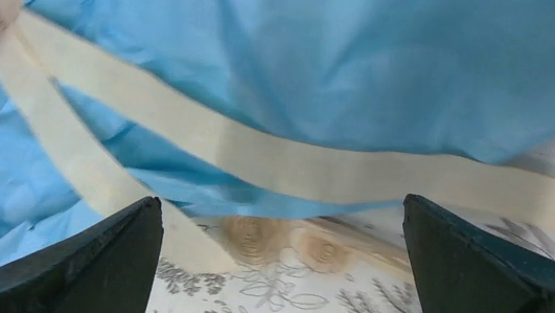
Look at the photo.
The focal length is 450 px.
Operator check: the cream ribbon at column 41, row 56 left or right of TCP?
Left.

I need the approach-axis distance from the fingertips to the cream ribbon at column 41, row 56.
9.9 centimeters.

